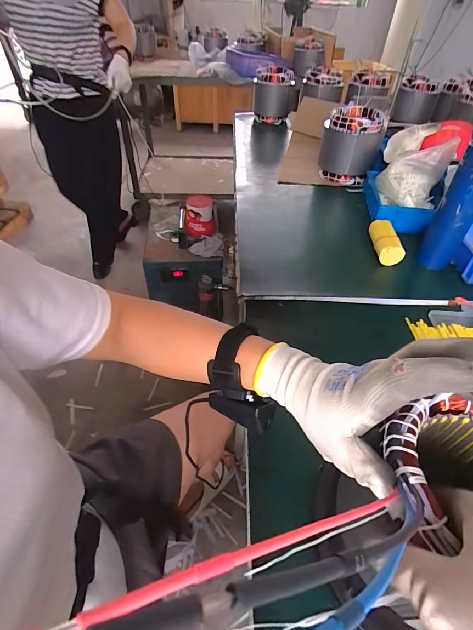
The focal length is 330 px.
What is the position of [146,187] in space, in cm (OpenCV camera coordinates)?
(-56.8, -80.6, 205.6)

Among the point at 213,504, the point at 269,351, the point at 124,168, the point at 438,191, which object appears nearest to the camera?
the point at 269,351

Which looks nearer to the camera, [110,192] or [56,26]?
[56,26]

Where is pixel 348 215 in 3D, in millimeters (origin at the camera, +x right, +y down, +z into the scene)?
(262, -233, 766)

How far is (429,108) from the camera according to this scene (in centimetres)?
136.6

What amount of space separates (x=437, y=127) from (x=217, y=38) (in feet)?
5.717

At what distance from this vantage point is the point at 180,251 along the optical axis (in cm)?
132.2

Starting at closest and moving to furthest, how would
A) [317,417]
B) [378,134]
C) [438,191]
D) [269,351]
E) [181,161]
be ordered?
[317,417] → [269,351] → [438,191] → [378,134] → [181,161]

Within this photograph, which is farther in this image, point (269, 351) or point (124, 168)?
point (124, 168)

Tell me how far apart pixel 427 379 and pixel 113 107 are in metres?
1.751

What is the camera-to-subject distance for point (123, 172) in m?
1.788

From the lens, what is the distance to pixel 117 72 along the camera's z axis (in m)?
1.236

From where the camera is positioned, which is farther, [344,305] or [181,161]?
[181,161]

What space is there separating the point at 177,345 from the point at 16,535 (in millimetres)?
185

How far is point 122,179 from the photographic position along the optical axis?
178.5 centimetres

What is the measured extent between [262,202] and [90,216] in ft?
4.783

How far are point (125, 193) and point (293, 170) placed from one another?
4.104 ft

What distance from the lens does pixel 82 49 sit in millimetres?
1219

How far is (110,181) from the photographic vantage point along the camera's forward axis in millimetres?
1803

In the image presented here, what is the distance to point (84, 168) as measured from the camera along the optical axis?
1783 mm

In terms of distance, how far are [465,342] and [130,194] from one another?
215.2 centimetres

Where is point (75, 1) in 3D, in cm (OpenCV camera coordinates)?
(-56.0, -109.7, 114.2)

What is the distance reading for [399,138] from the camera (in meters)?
0.837
